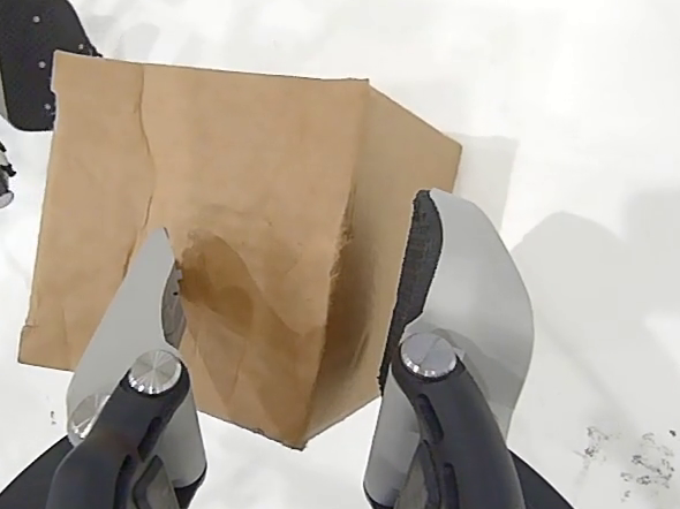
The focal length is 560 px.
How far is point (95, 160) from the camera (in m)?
0.123
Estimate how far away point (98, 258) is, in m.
0.122
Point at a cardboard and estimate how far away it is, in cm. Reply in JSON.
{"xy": [281, 189], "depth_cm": 10.5}
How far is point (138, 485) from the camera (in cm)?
7.3
